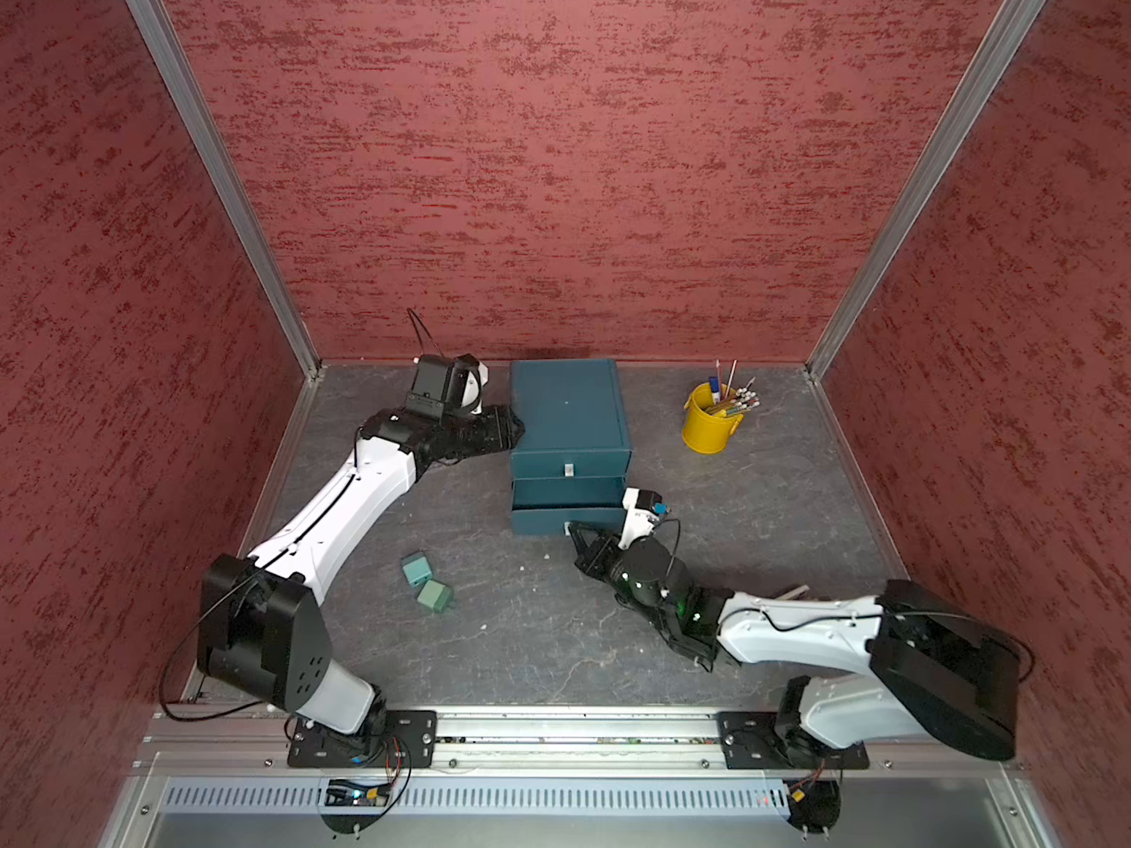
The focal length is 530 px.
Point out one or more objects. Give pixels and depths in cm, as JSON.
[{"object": "upper teal drawer", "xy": [539, 463], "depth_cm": 82.8}, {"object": "pens in cup", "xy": [735, 399], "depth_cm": 94.9}]
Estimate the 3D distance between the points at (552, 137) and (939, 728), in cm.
89.1
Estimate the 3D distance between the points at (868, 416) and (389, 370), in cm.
104.0
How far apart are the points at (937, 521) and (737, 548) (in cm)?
32.7
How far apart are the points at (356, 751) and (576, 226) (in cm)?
89.9
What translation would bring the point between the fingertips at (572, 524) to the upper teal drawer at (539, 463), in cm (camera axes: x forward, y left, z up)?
0.2, 5.0, 9.4
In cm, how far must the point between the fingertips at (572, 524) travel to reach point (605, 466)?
10.5
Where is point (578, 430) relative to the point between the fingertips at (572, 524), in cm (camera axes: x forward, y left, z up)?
0.8, -1.1, 14.7
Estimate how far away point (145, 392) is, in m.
0.750
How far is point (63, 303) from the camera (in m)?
0.621
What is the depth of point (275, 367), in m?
1.135
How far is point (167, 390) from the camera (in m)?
0.797
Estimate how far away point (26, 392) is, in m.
0.579
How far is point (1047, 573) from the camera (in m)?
0.705
